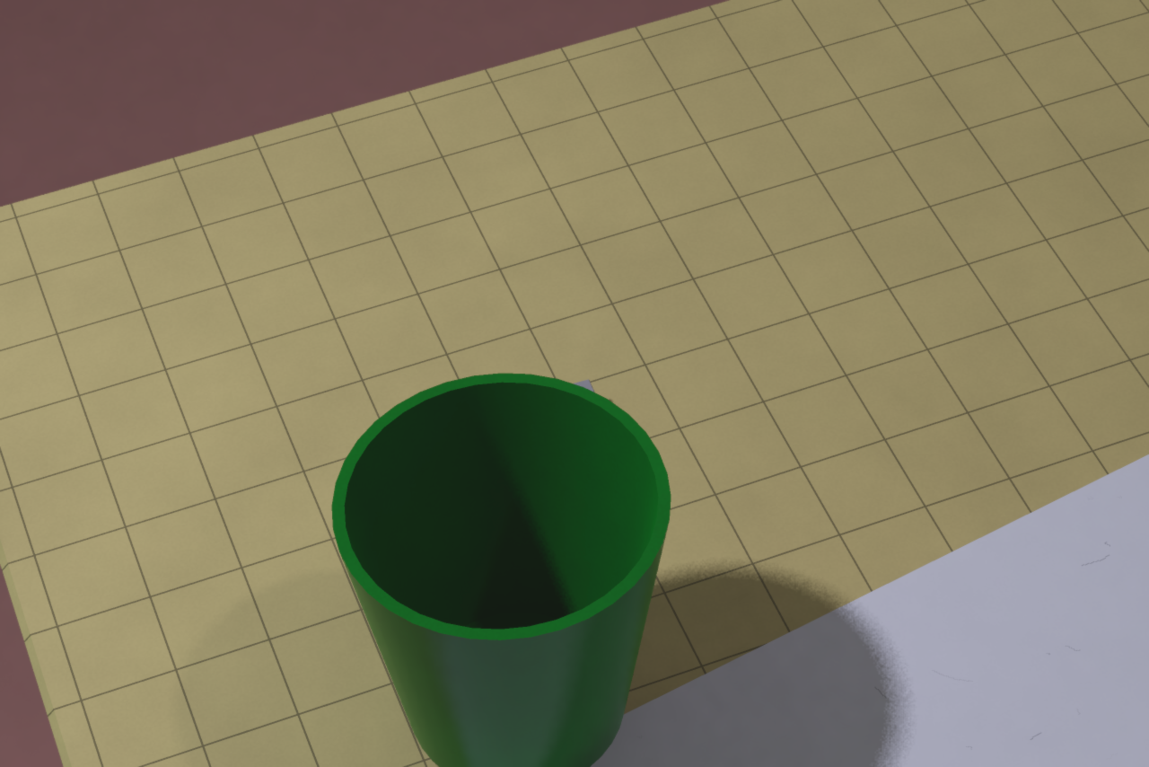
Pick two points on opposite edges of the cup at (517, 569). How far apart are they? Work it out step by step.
True size ≈ 7.1 cm
Endpoints: (346, 569), (657, 569)
Apparent size = 657 − 346 = 311 px
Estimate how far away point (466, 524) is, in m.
0.69
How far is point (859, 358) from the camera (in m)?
0.78
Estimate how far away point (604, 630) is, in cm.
63.0
